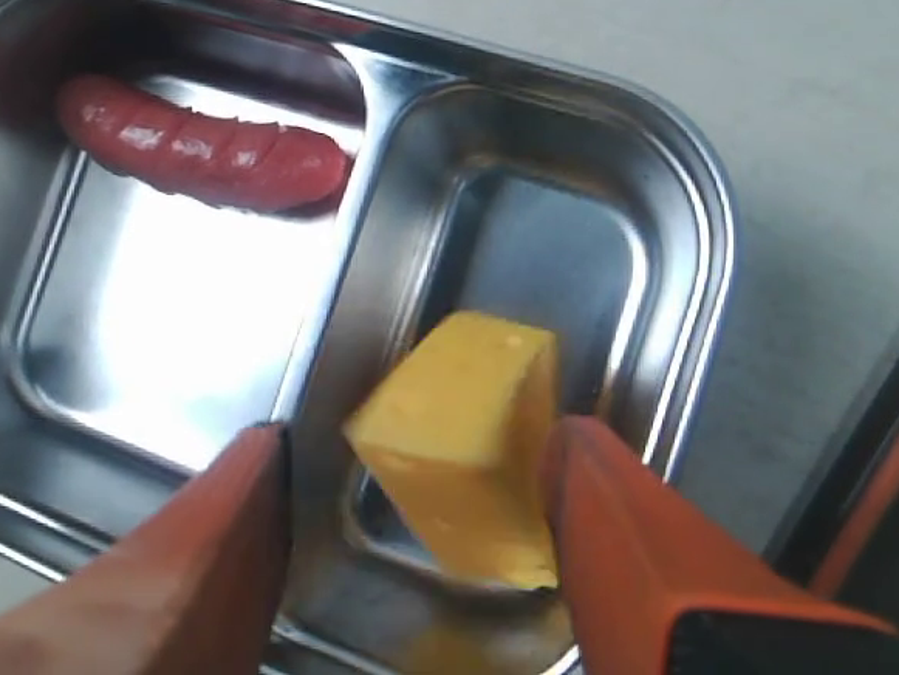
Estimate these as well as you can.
hand lined up w/ the yellow-orange cheese to within 0.037 m? (Y/N)
Y
Along the gripper's pointing direction, how far is the fingertip plane from the yellow-orange cheese (metres)? Roughly is fine. Number only.
0.03
